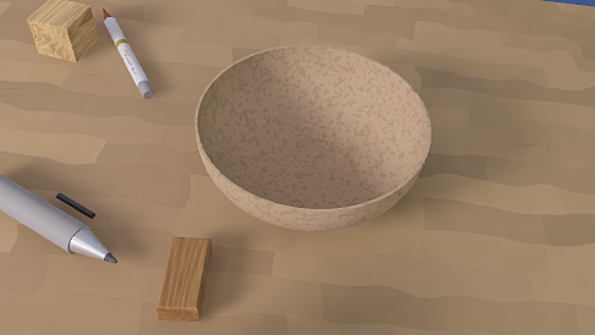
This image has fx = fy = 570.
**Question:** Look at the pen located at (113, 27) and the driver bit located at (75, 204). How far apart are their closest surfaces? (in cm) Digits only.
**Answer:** 10.2

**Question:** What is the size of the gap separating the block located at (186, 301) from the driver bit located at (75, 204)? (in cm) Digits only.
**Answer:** 6.1

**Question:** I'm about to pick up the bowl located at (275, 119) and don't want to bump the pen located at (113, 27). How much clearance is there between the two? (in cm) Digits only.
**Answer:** 7.8

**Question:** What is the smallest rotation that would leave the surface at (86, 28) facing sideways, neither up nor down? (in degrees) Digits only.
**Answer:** 0

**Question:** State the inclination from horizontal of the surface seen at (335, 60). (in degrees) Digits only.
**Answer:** 84

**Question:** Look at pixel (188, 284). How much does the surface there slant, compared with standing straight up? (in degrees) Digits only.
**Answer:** 90

